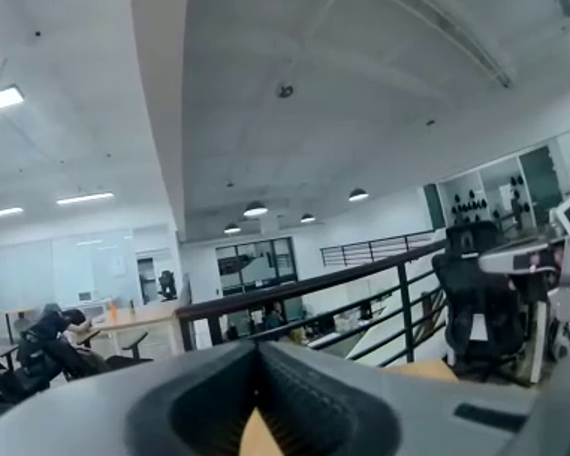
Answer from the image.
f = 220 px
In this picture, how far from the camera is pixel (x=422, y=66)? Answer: 2.98 m
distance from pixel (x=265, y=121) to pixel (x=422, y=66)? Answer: 2.83 m
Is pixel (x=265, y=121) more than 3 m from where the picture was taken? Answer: yes
